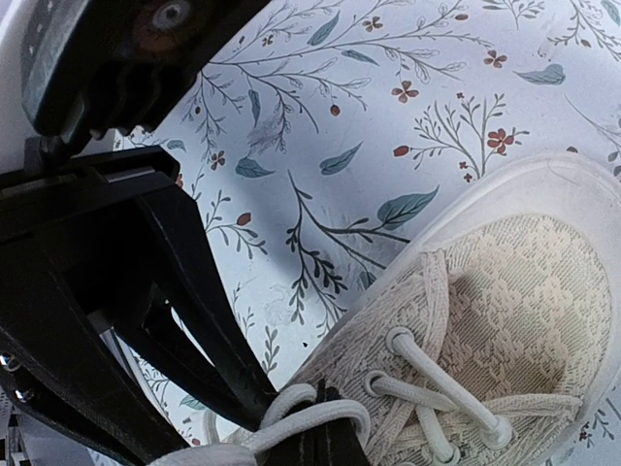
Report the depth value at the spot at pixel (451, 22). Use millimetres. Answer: 157 millimetres
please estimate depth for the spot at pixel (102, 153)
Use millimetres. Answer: 95 millimetres
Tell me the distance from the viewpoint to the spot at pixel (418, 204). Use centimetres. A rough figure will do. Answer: 15 centimetres
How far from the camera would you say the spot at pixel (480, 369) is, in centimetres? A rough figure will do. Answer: 10 centimetres
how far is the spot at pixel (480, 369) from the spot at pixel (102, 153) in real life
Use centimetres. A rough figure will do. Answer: 15 centimetres
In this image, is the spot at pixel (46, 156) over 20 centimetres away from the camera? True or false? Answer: false
